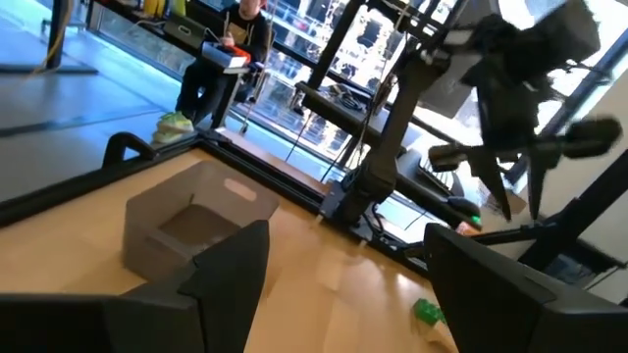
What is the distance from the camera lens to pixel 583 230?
59.0 cm

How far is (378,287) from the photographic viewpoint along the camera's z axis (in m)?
0.585

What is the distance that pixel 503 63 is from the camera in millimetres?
402

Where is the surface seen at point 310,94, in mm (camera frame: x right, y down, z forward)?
(-23, -307, 1146)

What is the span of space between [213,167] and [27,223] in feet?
0.775

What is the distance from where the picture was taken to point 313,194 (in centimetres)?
73.5

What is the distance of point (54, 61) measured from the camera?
2.473 metres

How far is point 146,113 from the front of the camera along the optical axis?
8.642ft

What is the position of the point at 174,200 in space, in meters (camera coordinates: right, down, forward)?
(-0.207, 0.030, 0.459)

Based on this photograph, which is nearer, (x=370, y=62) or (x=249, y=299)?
(x=249, y=299)

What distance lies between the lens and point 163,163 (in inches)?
23.04

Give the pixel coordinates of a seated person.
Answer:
(257, 35)

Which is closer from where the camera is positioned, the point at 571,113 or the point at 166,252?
the point at 166,252

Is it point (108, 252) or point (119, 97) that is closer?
point (108, 252)

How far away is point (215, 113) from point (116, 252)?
2.124 metres

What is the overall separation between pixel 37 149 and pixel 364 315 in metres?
2.008

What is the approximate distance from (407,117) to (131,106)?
2.645m

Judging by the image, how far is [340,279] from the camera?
55.3cm
